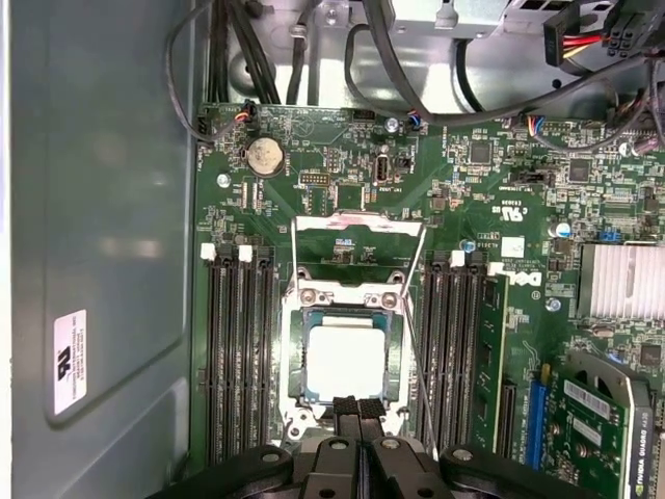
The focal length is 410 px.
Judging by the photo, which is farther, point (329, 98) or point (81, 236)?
point (329, 98)

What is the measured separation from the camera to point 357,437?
0.125m

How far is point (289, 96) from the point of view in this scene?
0.243 m

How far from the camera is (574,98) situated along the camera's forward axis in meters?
0.247

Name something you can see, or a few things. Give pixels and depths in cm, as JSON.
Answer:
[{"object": "cpu cover", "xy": [362, 221], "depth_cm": 23.3}]

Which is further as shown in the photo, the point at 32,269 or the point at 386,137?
the point at 386,137

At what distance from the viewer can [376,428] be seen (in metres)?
0.131

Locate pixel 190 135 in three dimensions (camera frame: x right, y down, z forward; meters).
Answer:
(-0.079, -0.066, 0.227)

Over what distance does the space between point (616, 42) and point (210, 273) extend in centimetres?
21.4

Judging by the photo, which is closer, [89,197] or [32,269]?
[32,269]

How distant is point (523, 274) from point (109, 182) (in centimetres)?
21.7

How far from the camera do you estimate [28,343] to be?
0.111m

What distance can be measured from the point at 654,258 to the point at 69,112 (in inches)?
11.31

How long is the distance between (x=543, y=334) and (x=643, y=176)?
10.8 cm

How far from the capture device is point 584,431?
0.644 feet

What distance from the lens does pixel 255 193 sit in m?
0.236

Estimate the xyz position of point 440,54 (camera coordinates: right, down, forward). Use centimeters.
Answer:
(6.4, -12.0, 24.4)

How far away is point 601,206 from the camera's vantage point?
237mm
